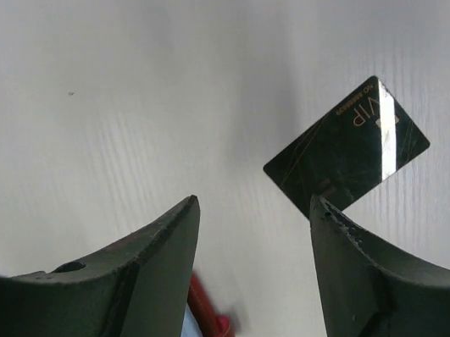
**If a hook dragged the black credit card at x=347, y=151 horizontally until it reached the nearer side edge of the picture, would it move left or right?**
Right.

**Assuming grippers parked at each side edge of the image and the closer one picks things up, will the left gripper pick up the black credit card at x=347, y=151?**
No.

